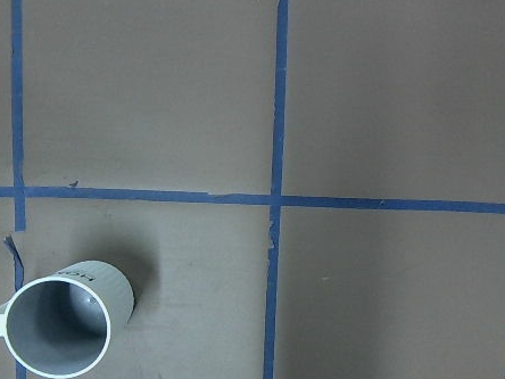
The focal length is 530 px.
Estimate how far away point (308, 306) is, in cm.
51.5
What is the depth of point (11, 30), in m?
0.480
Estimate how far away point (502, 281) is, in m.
0.514
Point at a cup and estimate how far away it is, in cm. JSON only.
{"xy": [57, 322], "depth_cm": 49.7}
